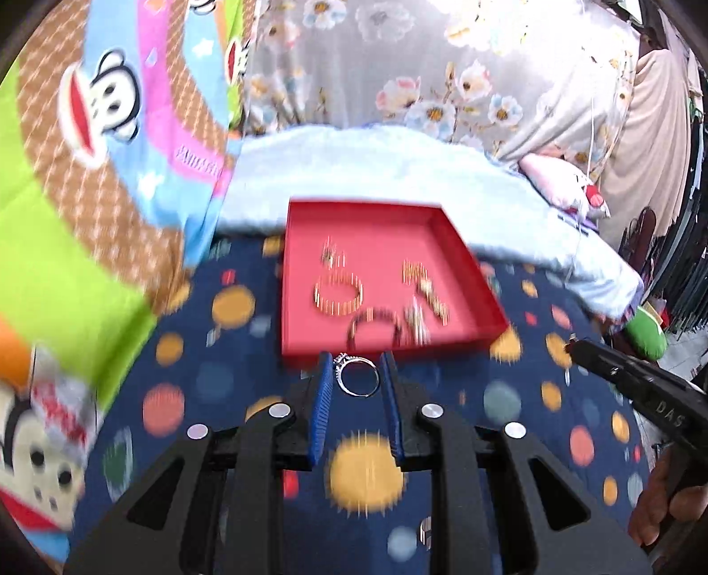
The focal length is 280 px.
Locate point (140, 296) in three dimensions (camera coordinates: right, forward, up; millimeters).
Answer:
(-251, 252, -11)

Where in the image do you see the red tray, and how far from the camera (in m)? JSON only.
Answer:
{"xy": [462, 252], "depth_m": 0.361}

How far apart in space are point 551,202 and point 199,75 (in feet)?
4.060

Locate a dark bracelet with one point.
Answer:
(373, 322)

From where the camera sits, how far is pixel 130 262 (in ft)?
0.867

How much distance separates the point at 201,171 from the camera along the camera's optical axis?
440 millimetres

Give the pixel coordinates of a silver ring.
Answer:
[357,377]

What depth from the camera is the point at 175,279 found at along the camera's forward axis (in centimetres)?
32.0

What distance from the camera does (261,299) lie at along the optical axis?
325 mm

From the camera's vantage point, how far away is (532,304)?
386 millimetres

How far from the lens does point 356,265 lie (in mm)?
369

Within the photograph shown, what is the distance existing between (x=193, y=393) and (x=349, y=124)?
114.4 cm

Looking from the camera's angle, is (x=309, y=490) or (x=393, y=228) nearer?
(x=309, y=490)

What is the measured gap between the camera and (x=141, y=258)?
284 millimetres

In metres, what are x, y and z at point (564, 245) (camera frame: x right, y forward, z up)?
(0.525, 0.534, 0.106)

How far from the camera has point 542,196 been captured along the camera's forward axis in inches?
34.98

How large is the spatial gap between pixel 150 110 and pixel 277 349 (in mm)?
514

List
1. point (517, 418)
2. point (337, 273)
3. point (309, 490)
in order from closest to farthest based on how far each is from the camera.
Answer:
point (309, 490) → point (517, 418) → point (337, 273)

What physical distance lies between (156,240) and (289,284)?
8.70 inches

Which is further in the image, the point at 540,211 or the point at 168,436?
the point at 540,211
